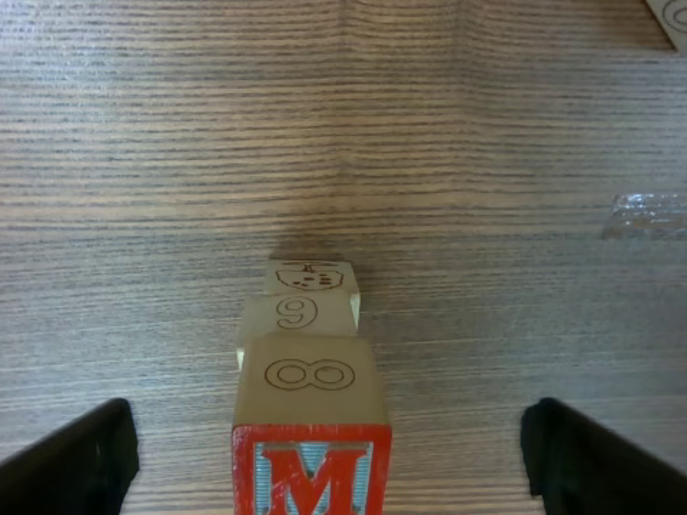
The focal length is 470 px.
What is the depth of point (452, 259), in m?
0.18
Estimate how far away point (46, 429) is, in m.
0.19
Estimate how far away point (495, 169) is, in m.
0.16
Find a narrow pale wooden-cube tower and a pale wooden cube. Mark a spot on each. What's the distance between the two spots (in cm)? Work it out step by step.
Narrow pale wooden-cube tower: at (312, 424), depth ≈ 8.8 cm
Pale wooden cube: at (296, 276), depth ≈ 15.5 cm
Offset in the image plane ≈ 2.7 cm
Depth offset = 15.5 - 8.8 = 6.7 cm
Straight-line distance = √(offset in the image plane² + depth offset²) = √(2.7² + 6.7²) = 7.2 cm
